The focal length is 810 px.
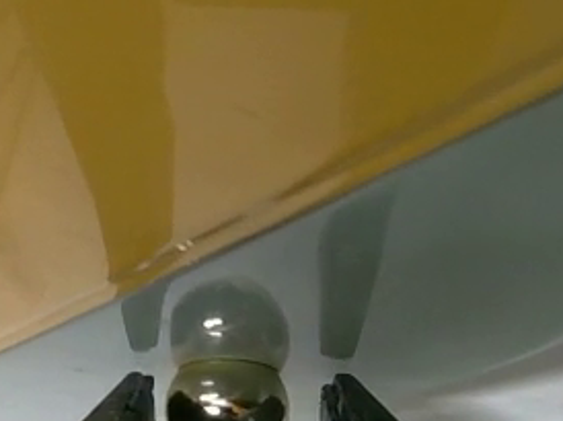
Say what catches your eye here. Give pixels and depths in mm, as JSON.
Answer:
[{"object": "brass knob", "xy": [227, 409], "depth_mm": 136}]

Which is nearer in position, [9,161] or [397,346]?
[9,161]

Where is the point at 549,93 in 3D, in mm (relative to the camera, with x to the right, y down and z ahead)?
(25, -11, 77)

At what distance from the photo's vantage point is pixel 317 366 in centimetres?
14.7

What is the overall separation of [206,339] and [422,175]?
0.057 m

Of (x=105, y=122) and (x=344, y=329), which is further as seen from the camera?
(x=344, y=329)

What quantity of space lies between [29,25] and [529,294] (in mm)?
81

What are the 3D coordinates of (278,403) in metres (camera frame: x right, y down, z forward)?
(-0.001, 0.034, 0.141)

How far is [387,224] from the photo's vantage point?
99 millimetres

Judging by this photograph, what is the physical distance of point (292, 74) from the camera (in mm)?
75

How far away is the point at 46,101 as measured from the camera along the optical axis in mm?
78

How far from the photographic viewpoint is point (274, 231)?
10.0 centimetres

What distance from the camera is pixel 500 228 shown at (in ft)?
0.329

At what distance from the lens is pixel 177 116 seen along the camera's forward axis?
8.0cm

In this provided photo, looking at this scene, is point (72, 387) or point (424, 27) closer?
point (424, 27)

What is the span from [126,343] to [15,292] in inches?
1.00

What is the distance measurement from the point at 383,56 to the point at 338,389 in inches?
2.89

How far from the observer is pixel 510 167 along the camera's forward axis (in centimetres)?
8.8
